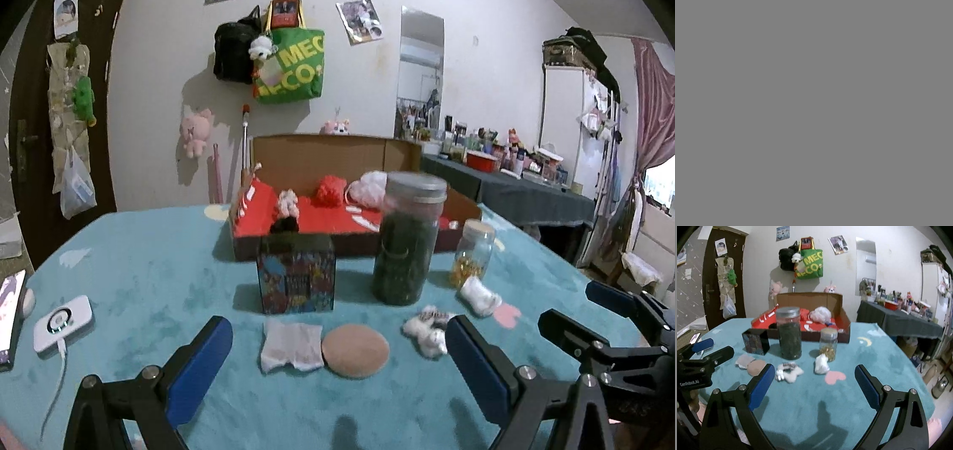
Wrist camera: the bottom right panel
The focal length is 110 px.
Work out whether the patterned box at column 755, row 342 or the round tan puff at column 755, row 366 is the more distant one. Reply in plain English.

Of the pair the patterned box at column 755, row 342 and the round tan puff at column 755, row 366, the one farther out is the patterned box.

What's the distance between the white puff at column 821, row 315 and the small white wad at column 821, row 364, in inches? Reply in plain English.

Taking depth into account, the white puff at column 821, row 315 and the small white wad at column 821, row 364 are 11.4 inches apart.

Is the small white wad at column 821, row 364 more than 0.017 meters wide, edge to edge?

yes

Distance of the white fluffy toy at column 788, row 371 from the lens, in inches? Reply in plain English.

Looking through the camera, the white fluffy toy at column 788, row 371 is about 8.4 inches away.

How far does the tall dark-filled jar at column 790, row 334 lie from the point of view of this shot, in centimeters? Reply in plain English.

Seen from the camera, the tall dark-filled jar at column 790, row 334 lies at a depth of 23.0 centimeters.

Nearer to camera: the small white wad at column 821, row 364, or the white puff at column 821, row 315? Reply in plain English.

Of the small white wad at column 821, row 364 and the white puff at column 821, row 315, the shallower in depth is the small white wad.

